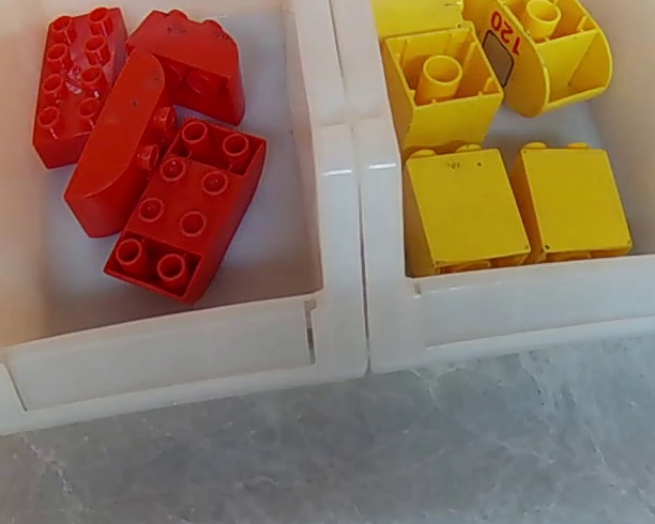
Compute the depth of pixel (x=214, y=451) in camera coordinates. Its depth is about 22.7 centimeters.
What's the distance from my viewpoint to pixel (x=515, y=142)? It's about 27.1 centimeters away.
What's the range from the camera to pixel (x=615, y=87)? I'd estimate 25.4 centimeters.
Give me the depth of pixel (x=323, y=415). Around 23.2 centimeters.
